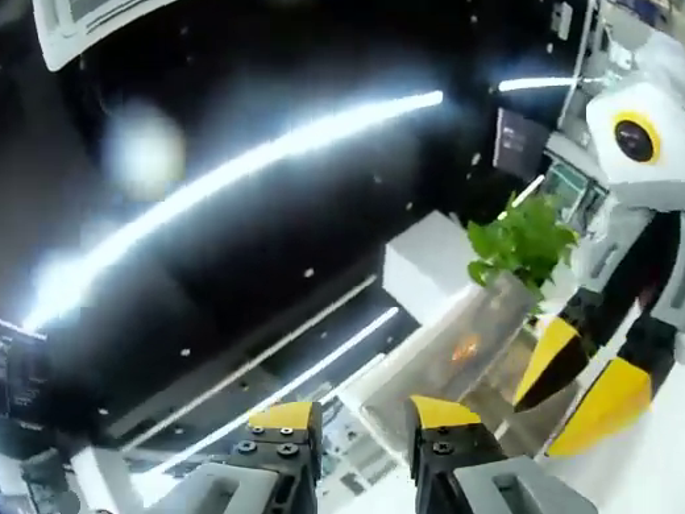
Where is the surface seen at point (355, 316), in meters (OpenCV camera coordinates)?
(0.191, 0.934, 4.303)

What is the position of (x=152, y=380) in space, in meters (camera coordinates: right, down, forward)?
(-2.194, 1.352, 2.408)

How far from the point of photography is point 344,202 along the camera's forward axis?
2.96 metres

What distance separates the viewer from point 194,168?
1.81 m

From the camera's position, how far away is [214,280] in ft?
8.05

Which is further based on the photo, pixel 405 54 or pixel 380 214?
pixel 380 214

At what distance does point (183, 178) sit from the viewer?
71.00 inches

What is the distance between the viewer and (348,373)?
5.14m

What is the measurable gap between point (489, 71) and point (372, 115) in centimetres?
249.0

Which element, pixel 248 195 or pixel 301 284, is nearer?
pixel 248 195

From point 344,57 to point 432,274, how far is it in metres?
2.55

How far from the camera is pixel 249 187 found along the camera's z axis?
223.2 centimetres

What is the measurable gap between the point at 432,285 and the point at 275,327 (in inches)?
78.17

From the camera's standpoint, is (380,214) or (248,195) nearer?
(248,195)

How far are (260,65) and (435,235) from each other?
292.3 centimetres

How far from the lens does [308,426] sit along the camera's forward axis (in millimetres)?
81

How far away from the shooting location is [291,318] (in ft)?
11.30

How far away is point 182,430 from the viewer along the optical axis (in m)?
3.15

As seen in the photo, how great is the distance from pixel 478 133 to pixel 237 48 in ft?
11.25

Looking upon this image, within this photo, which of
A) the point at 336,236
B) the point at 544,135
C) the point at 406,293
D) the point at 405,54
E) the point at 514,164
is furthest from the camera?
the point at 406,293

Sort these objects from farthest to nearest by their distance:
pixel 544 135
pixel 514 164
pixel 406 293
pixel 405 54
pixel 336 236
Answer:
pixel 406 293 → pixel 336 236 → pixel 405 54 → pixel 514 164 → pixel 544 135

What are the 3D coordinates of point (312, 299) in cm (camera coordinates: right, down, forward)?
(-37.7, 53.7, 349.5)

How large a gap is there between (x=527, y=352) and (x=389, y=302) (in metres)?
4.45
